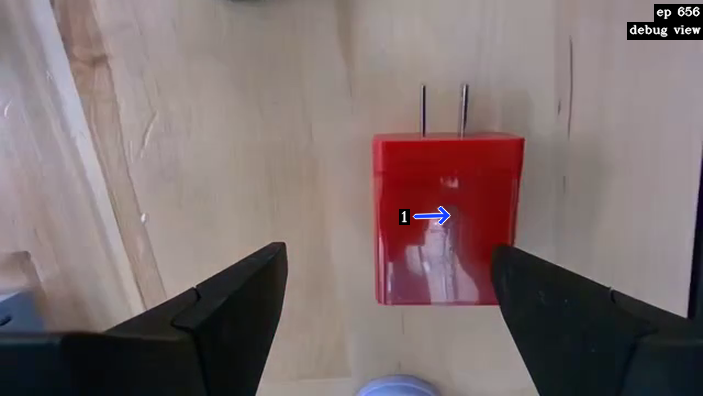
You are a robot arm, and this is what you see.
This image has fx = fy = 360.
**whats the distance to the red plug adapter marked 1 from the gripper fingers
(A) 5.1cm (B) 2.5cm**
(B)

